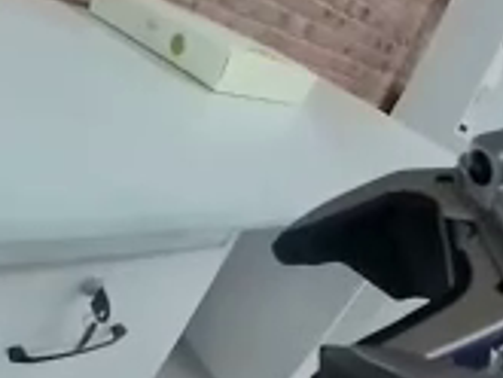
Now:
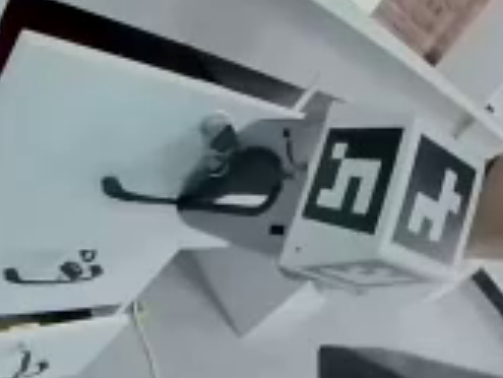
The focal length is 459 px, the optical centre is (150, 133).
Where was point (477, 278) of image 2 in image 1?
hidden
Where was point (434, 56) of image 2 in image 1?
[392, 96]
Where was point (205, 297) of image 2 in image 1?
out of view
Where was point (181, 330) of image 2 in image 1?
out of view
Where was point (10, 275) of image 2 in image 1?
out of view
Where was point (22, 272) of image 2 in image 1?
out of view
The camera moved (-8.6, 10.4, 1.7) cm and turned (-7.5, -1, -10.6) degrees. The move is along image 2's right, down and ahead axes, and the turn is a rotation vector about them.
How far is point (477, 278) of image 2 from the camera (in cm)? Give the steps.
Same point in image 1: hidden, so can't triangulate
Depth ≈ 239.8 cm
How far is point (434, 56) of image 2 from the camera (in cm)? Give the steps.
Same point in image 1: (392, 96)
Lens distortion: too large to triangulate
Depth ≈ 170.2 cm
